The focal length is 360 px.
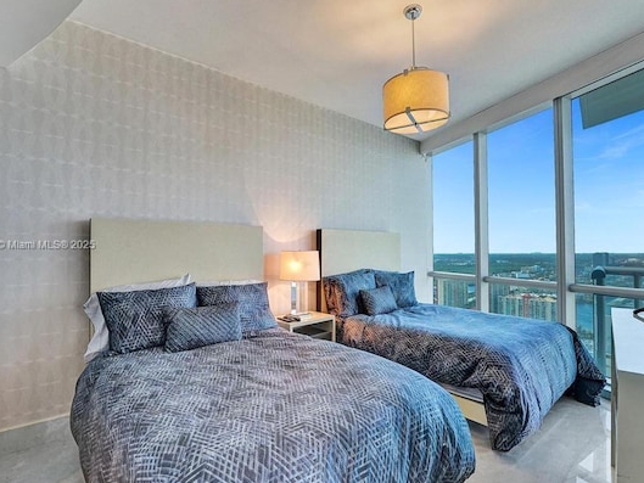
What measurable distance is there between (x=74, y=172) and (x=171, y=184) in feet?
2.13

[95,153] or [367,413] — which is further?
[95,153]

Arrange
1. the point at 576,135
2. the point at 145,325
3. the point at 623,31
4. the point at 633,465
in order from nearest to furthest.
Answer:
the point at 633,465 < the point at 145,325 < the point at 623,31 < the point at 576,135

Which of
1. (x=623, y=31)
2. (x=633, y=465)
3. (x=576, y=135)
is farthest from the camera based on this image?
(x=576, y=135)

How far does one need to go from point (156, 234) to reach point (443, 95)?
7.53 ft

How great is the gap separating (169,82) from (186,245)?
1345 millimetres

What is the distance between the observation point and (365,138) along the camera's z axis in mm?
4472

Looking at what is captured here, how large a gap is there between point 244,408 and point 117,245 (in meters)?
1.82

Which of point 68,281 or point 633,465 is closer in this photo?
point 633,465

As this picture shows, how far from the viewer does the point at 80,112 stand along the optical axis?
257 cm

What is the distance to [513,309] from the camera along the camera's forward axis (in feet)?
13.1

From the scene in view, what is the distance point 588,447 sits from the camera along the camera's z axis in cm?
223

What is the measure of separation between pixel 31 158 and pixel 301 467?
258 centimetres

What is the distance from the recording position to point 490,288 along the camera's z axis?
167 inches

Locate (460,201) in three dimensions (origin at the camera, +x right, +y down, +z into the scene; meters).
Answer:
(1.83, -0.53, 4.69)

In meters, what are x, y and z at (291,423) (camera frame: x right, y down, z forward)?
(-0.11, 0.64, 1.24)

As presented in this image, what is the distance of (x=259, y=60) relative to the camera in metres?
3.01

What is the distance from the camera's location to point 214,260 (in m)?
3.07

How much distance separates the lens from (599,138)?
3.23 m

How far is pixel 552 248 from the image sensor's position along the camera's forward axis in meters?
3.47

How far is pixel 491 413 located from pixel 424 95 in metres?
2.04

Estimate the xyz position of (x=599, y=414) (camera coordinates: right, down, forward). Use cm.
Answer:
(208, 130, 263)

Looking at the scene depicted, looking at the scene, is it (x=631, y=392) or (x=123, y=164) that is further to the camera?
(x=123, y=164)
